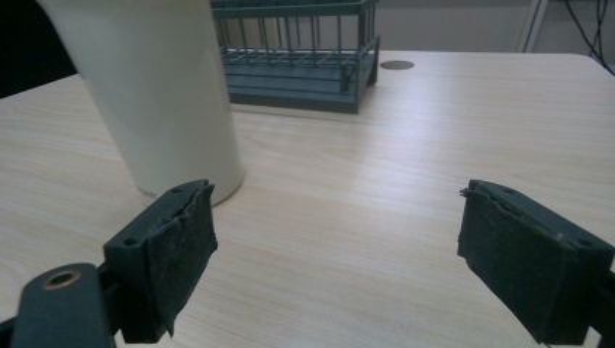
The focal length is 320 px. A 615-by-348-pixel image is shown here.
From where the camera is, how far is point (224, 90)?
0.208m

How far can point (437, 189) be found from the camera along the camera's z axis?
8.94 inches

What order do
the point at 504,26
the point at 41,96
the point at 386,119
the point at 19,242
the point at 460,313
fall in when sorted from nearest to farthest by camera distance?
1. the point at 460,313
2. the point at 19,242
3. the point at 386,119
4. the point at 41,96
5. the point at 504,26

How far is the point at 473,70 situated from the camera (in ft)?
1.432

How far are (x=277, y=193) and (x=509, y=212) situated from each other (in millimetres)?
178

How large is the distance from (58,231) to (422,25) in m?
1.768

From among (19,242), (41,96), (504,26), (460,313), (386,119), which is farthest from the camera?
(504,26)

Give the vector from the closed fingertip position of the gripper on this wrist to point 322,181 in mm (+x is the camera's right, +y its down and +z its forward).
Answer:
(3, 0, 133)

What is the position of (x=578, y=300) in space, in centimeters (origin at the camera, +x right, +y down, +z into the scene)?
(5.5, 2.6, 6.4)

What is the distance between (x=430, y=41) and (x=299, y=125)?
62.20 inches

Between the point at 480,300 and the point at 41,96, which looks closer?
the point at 480,300

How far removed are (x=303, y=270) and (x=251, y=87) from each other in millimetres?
274

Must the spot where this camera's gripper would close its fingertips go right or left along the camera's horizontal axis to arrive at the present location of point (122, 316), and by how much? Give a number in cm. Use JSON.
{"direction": "left", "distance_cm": 4.8}

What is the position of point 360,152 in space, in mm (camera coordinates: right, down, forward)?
(47, -18, 276)

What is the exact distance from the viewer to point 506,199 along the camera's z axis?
78 millimetres

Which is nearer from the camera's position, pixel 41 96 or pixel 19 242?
pixel 19 242

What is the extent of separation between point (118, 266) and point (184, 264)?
17mm

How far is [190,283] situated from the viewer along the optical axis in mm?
80

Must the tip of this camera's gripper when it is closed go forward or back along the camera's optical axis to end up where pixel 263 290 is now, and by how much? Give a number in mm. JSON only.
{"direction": "forward", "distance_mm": 56}

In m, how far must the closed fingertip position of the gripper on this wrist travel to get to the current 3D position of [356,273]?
0.080

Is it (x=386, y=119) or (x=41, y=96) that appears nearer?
(x=386, y=119)

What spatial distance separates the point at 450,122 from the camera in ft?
1.021

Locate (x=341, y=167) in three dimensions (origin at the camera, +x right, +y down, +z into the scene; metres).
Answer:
(0.028, -0.005, 0.260)

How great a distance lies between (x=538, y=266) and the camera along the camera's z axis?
0.222ft

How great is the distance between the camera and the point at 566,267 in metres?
0.062

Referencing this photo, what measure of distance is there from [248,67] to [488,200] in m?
0.397

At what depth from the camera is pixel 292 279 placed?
17.3 cm
